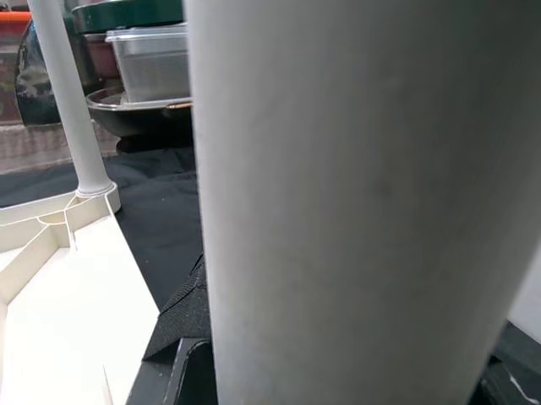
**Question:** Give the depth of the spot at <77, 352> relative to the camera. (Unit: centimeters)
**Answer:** approximately 27.7 centimeters

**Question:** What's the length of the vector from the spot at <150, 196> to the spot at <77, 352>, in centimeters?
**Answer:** approximately 26.4 centimeters

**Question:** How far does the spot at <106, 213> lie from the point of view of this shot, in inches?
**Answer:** approximately 17.6 inches

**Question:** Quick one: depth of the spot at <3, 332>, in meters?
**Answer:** approximately 0.286 meters

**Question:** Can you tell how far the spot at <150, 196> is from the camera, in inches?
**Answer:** approximately 19.9 inches

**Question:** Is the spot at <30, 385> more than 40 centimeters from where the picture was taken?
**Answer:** no

